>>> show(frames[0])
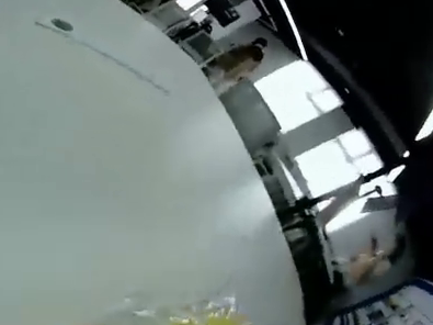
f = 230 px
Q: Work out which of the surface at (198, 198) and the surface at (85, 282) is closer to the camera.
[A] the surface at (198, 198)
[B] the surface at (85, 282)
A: [B] the surface at (85, 282)
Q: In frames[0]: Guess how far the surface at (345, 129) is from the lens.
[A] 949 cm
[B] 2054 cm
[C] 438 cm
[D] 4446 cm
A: [C] 438 cm
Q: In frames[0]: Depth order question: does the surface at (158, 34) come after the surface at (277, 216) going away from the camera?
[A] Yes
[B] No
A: [B] No
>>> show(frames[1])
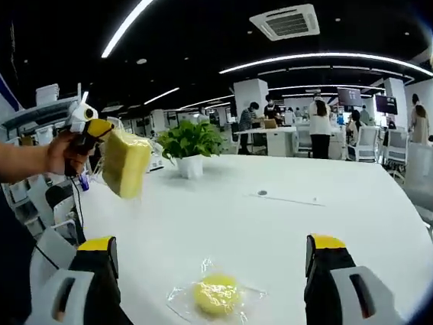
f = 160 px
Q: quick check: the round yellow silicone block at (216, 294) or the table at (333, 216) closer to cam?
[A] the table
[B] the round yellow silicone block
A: [B] the round yellow silicone block
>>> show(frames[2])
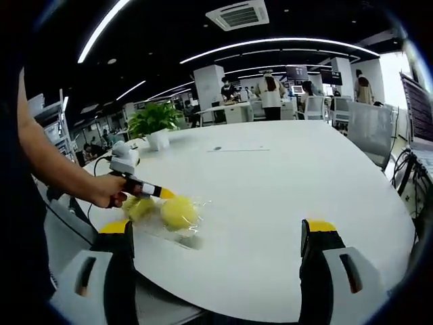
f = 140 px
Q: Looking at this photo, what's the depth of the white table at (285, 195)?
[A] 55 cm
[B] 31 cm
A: [B] 31 cm
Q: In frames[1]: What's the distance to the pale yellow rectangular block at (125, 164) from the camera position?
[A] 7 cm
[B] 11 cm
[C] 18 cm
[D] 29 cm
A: [C] 18 cm
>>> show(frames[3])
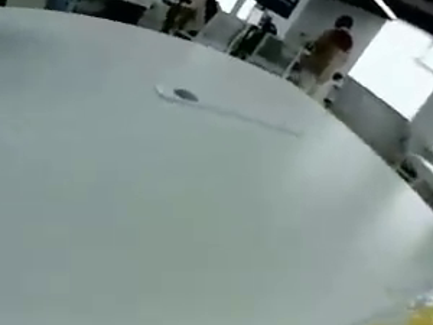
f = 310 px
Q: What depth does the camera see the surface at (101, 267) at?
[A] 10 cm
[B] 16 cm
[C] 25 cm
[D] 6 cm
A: [B] 16 cm
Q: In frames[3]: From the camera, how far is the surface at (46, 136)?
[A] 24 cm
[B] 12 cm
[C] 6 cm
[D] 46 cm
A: [A] 24 cm
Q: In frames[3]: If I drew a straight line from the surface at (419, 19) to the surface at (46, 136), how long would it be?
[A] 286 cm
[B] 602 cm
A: [B] 602 cm
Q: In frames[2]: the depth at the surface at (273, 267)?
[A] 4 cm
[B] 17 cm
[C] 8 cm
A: [B] 17 cm
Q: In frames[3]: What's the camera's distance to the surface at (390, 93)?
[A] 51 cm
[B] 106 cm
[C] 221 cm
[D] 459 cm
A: [D] 459 cm
